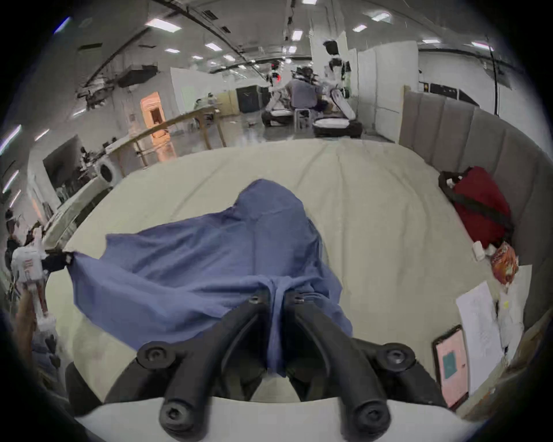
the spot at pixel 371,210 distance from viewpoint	0.34 metres
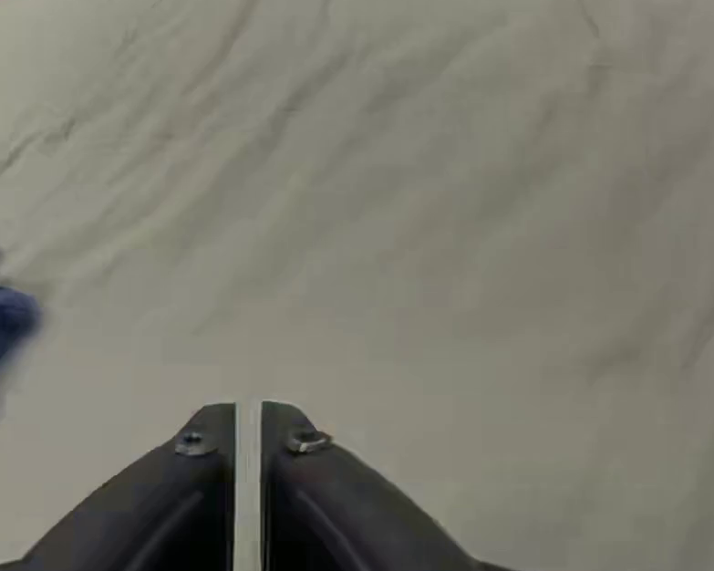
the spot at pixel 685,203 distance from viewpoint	0.21 metres
